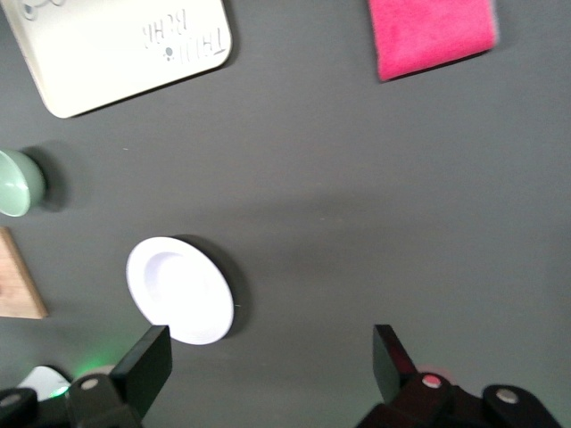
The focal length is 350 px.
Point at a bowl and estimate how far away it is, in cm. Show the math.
Position in the image: (22, 183)
Edge pixels: (22, 153), (22, 215)
Apparent span = 215 - 153 = 62 px
Actual span ~ 11.5 cm
Distance from the camera = focal length * actual span / apparent span = 350 * 11.5 / 62 = 64.9 cm
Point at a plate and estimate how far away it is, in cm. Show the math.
Position in the image: (179, 289)
Edge pixels: (136, 246), (224, 334)
Apparent span = sqrt((224 - 136)**2 + (334 - 246)**2) = 124 px
Actual span ~ 21.9 cm
Distance from the camera = focal length * actual span / apparent span = 350 * 21.9 / 124 = 61.8 cm
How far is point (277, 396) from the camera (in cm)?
67.6
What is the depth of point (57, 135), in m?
0.624
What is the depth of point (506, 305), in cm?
46.3
